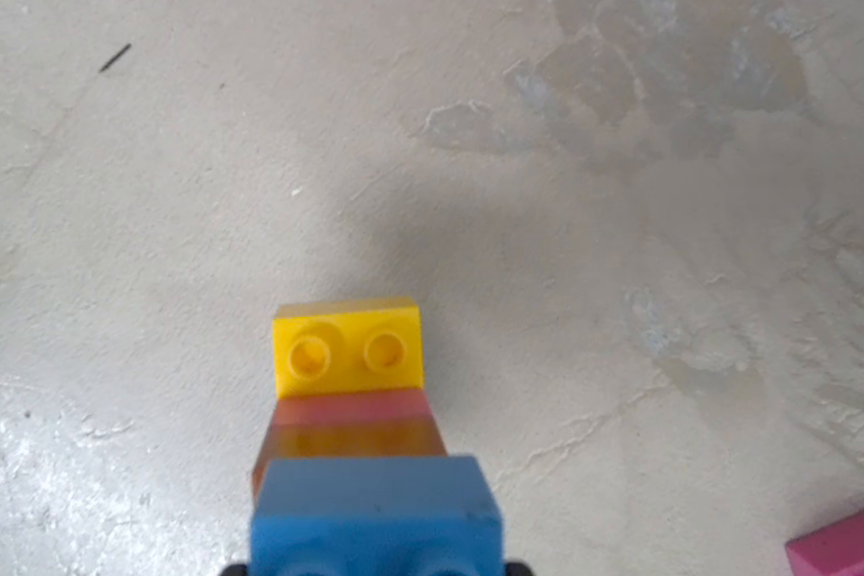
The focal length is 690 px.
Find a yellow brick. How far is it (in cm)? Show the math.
Pixel: (347, 347)
Endpoints: (274, 351), (421, 342)
Size in pixels = √((421 − 274)² + (351 − 342)²) = 147 px
Physical size ≈ 3.2 cm
Depth = focal length × physical size / size in pixels = 690 × 3.2 / 147 = 15.0 cm
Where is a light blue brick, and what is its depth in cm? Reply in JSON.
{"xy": [375, 536], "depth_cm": 8.6}
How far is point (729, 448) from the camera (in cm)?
21.6
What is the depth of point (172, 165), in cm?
20.4
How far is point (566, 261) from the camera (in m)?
0.212
